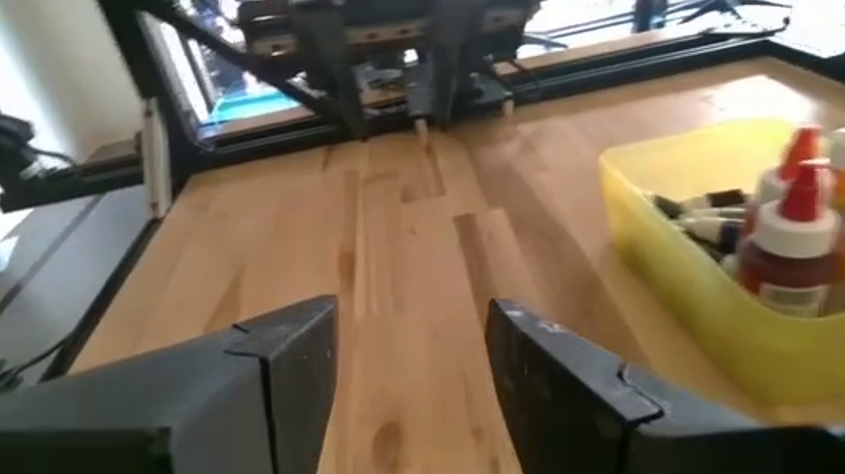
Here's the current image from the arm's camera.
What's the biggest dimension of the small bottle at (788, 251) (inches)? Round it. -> 2 in
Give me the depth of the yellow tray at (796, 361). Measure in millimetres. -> 234 mm
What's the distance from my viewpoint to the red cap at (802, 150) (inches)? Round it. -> 9 in
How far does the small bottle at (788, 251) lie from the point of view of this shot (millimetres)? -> 223 mm
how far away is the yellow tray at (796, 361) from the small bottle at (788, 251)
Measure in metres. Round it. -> 0.05 m
